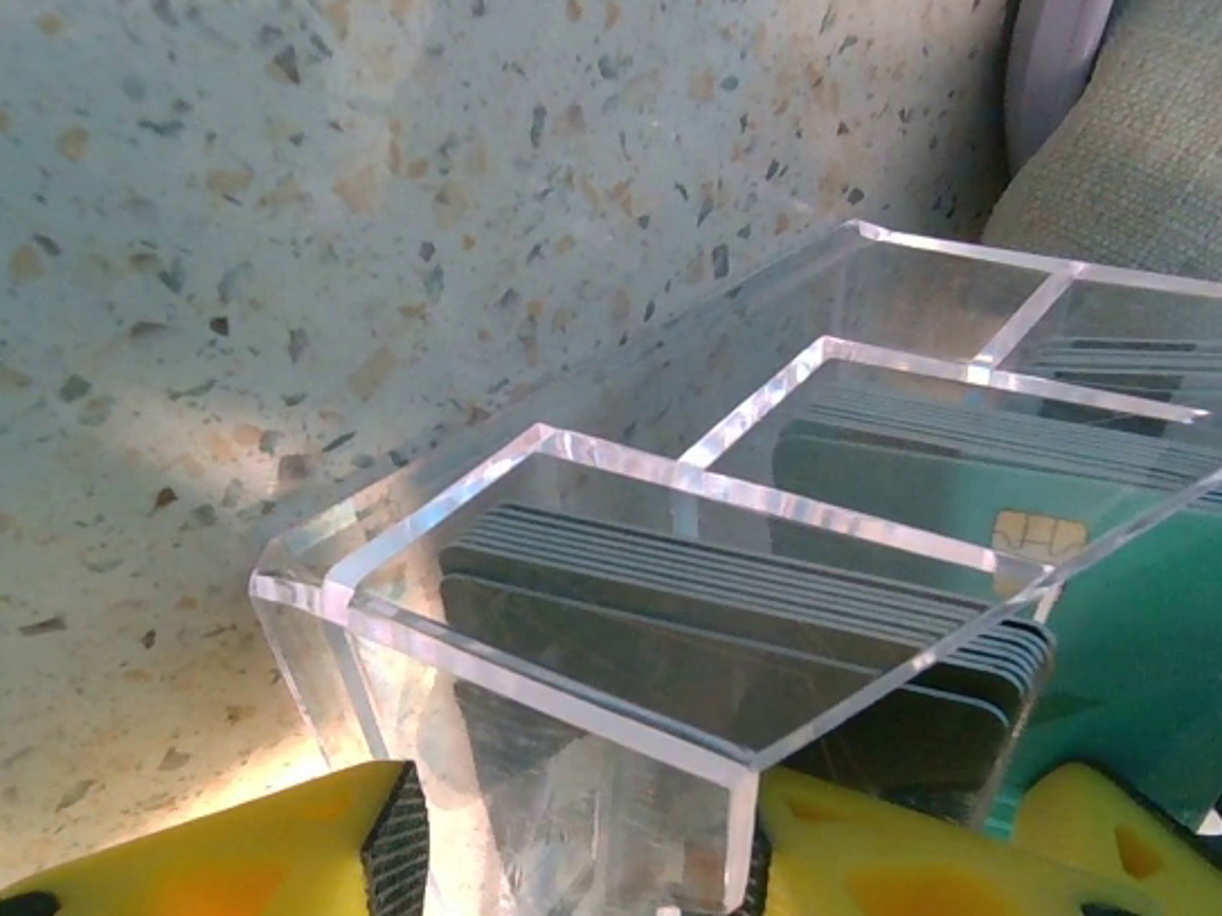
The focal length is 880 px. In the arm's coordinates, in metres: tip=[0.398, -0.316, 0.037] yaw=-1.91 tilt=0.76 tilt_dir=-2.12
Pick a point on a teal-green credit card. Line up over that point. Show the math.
Teal-green credit card: pixel (1160, 687)
Going straight down, the gripper lands at: (563, 804)
Error right in the picture ≈ 0.056 m
Error up in the picture ≈ 0.008 m
Picture right, in the arm's axes = (cos(yaw), sin(yaw)) = (cos(-1.91), sin(-1.91)) = (-0.333, -0.943)
Picture up, in the arm's axes = (-sin(yaw), cos(yaw)) = (0.943, -0.333)
Move = error right × picture right + error up × picture up = 0.056 × (-0.333, -0.943) + 0.008 × (0.943, -0.333) = (-0.011, -0.055) m
New position = tip + move = (0.398, -0.316) + (-0.011, -0.055) = (0.387, -0.371) m
Distance to move = √((-0.011)² + (-0.055)²) = 0.056 m
Lined up to begin with (within 0.02 m)? 0.056 ≥ 0.02, so no
